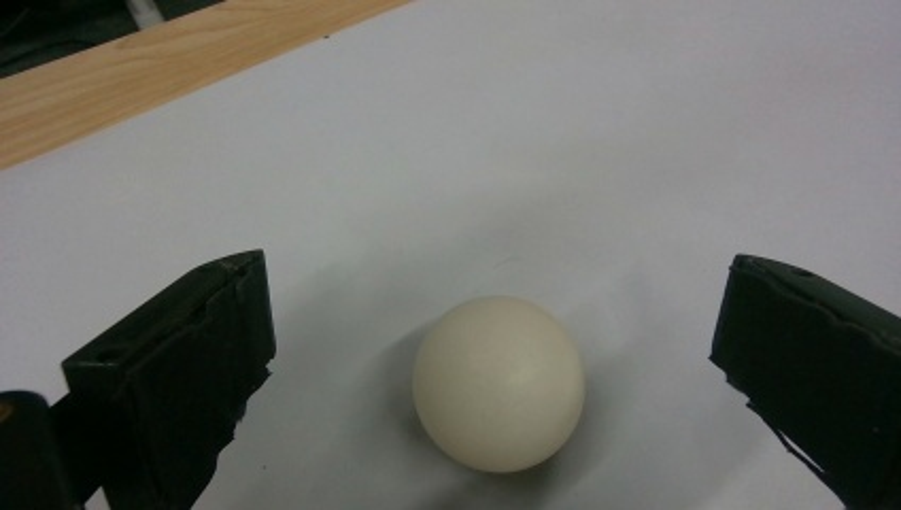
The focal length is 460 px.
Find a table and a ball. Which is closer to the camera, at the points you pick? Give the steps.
Table: at (593, 128), depth ≈ 18.0 cm
Ball: at (500, 383), depth ≈ 9.2 cm
Comparison: 9.2 < 18.0
Answer: ball
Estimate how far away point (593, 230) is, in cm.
15.4
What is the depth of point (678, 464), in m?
0.117
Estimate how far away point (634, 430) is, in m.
0.121
